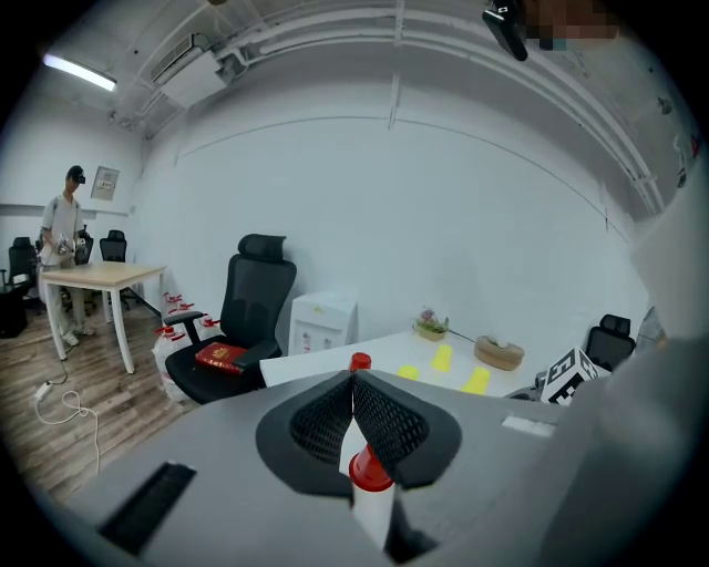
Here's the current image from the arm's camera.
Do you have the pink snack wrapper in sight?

No

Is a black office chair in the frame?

Yes

